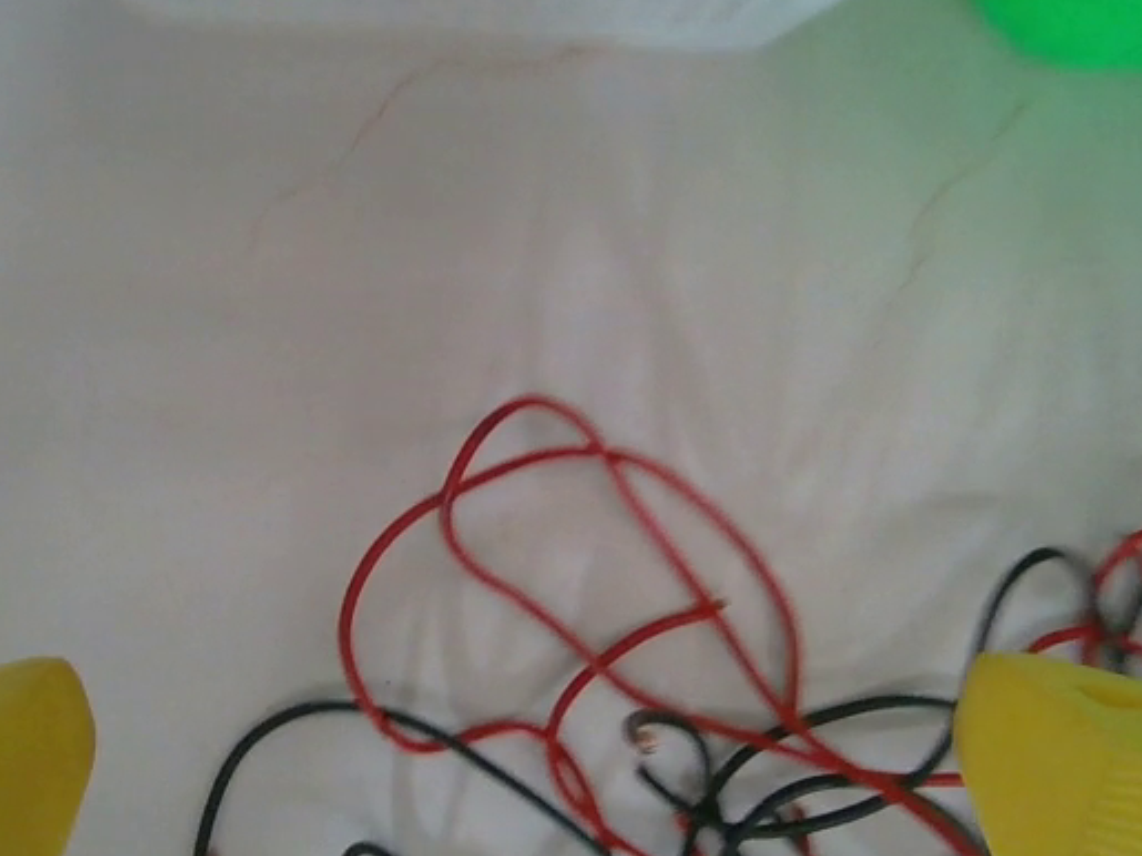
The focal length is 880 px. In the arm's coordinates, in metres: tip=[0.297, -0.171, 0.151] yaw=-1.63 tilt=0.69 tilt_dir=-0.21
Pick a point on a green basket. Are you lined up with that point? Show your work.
Green basket: pixel (1105, 3)
Where the gripper would land if it went straight down: (458, 635)
Offset right in the image ~ 0.165 m
Offset up in the image ~ 0.158 m
Image right, in the arm's axes = (cos(yaw), sin(yaw)) = (cos(-1.63), sin(-1.63)) = (-0.059, -0.998)
Image up, in the arm's axes = (-sin(yaw), cos(yaw)) = (0.998, -0.059)
Move = offset right * image right + offset up * image up = 0.165 * (-0.059, -0.998) + 0.158 * (0.998, -0.059) = (0.148, -0.174) m
Target = tip + move = (0.297, -0.171) + (0.148, -0.174) = (0.445, -0.345) m
Distance to move = sqrt(0.148**2 + (-0.174)**2) = 0.228 m
Lined up (within 0.02 m)? 0.228 >= 0.02, so no
